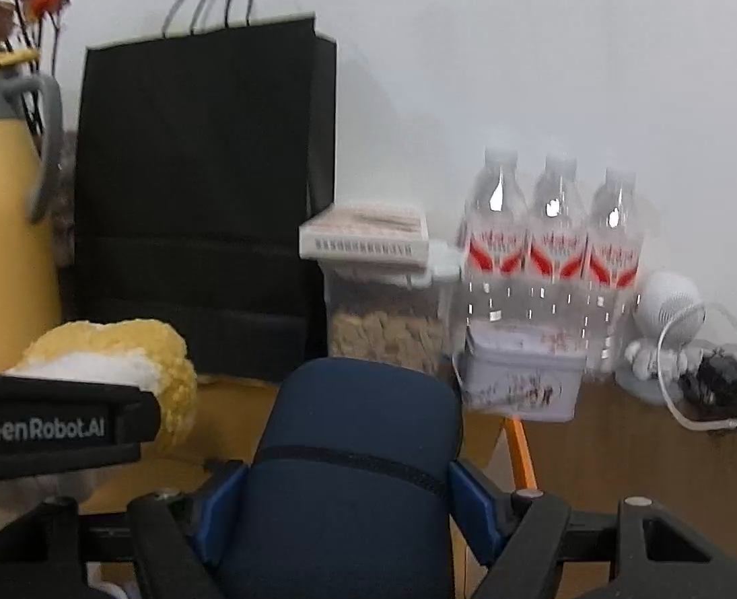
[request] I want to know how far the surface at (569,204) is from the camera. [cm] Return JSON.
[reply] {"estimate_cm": 46.8}
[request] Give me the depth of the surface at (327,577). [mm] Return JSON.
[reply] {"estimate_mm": 96}
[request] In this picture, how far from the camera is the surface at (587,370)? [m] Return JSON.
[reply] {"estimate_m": 0.497}
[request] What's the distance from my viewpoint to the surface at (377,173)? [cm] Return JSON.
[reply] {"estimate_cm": 51.4}
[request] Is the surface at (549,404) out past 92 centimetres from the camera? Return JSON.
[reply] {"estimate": false}
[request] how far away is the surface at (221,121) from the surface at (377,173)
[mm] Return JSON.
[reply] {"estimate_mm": 176}
